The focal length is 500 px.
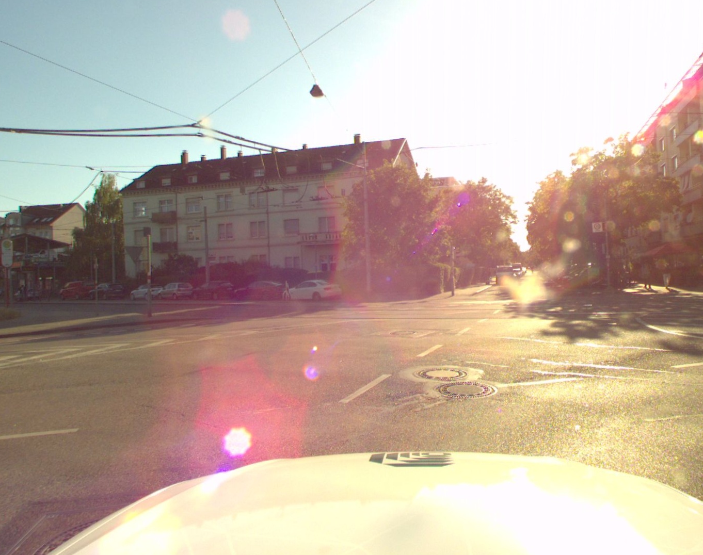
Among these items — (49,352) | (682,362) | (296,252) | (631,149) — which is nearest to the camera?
(682,362)

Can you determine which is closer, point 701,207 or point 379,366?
point 379,366

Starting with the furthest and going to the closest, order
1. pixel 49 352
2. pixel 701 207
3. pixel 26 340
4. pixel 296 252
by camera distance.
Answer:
1. pixel 296 252
2. pixel 701 207
3. pixel 26 340
4. pixel 49 352

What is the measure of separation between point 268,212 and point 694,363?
55.6 meters

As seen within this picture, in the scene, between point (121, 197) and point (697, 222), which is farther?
point (121, 197)

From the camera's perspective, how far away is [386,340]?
1066 cm

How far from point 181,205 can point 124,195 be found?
8578 mm

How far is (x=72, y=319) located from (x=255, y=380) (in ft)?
60.7

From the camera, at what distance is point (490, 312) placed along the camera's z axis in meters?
17.3

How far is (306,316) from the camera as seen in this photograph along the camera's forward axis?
1949 centimetres

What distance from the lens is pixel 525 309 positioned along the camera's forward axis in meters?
17.7

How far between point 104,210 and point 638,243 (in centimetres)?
6946

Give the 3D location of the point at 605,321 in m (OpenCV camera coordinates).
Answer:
(6.76, 1.14, 12.64)

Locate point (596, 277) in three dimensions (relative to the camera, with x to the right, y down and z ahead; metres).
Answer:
(17.60, -0.03, 34.09)

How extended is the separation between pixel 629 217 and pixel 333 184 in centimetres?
3405

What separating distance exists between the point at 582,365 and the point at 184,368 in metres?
6.14

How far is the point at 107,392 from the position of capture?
6697 millimetres

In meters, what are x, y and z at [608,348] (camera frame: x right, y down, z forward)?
(4.61, 1.26, 8.52)

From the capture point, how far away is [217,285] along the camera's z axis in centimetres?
4123

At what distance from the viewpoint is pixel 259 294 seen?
37784 millimetres

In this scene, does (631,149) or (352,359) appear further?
(631,149)

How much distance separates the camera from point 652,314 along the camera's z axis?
13861 millimetres

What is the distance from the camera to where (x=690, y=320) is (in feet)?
38.4
